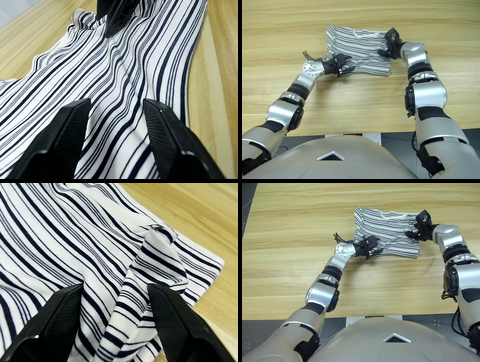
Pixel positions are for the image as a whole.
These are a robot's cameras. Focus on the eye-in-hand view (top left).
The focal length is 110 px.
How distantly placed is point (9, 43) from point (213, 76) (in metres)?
0.525

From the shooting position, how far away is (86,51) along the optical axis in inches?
7.19

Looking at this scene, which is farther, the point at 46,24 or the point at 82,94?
the point at 46,24

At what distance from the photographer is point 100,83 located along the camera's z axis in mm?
140

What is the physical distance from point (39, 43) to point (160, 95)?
0.313m

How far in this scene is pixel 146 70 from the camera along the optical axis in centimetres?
13.1

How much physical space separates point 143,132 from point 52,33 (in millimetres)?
332

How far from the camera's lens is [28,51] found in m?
0.263

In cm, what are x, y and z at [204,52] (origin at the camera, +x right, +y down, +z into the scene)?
(9.8, -5.0, 13.0)

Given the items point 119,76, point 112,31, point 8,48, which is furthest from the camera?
point 8,48

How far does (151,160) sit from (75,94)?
0.359 ft

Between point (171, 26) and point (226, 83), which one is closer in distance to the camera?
point (226, 83)

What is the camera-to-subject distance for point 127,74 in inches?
5.38

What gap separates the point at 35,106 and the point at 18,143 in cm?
4.6

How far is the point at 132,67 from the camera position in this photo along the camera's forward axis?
140 mm

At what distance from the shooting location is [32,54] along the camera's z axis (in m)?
0.244

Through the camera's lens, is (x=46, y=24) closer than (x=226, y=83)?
No

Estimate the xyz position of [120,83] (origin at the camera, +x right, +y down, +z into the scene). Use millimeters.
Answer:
(0, -15, 131)

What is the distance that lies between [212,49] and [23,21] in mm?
710

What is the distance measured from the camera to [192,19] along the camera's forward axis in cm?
15.6

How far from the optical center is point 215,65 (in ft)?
0.385

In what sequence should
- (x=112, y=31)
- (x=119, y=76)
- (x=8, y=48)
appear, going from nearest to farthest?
(x=119, y=76) → (x=112, y=31) → (x=8, y=48)

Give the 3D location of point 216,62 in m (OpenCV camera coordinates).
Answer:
(0.102, -0.035, 0.119)
